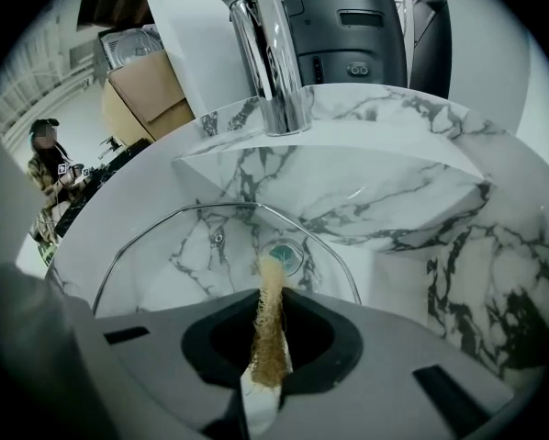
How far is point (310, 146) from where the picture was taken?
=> 0.095 m.
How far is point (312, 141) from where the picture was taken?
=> 0.098 m.
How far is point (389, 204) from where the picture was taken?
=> 0.098 m.
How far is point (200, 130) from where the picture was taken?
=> 0.215 m.
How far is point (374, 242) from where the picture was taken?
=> 0.141 m.
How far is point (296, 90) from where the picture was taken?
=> 0.094 m.
